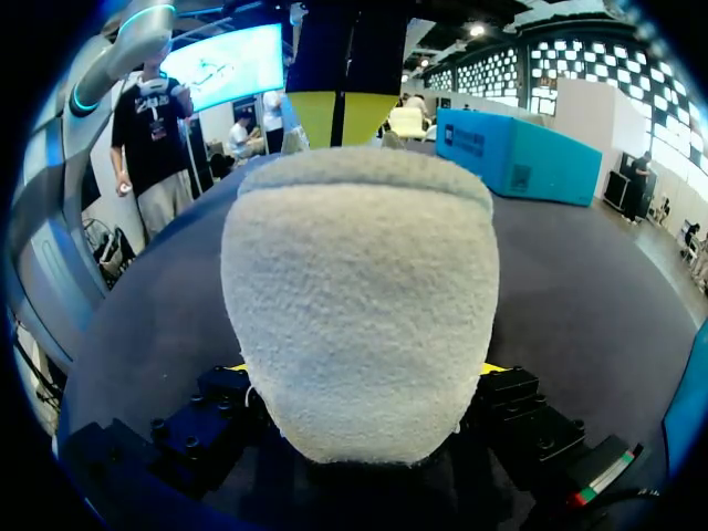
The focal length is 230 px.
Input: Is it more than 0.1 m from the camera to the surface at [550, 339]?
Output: yes
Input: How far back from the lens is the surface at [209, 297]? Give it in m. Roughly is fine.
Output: about 0.18 m
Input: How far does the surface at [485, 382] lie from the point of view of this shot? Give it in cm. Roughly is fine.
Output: about 7 cm
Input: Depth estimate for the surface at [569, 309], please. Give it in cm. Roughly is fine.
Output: about 15 cm
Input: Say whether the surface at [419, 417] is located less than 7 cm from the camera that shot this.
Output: yes
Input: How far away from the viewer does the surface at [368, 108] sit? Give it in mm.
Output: about 70 mm
